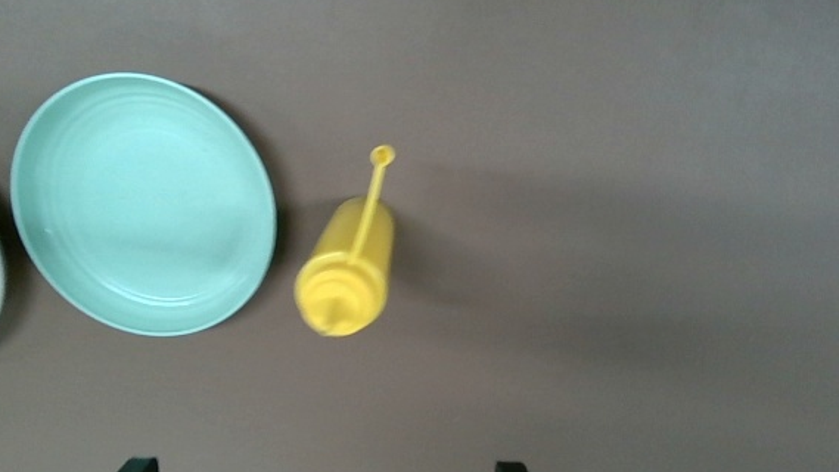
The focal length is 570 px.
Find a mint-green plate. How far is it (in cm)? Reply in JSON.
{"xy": [142, 191], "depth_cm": 43.6}
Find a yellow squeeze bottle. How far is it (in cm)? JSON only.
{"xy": [342, 282], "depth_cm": 29.3}
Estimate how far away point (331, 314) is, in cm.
29.8
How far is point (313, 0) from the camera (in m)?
0.388
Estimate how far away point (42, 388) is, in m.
0.509
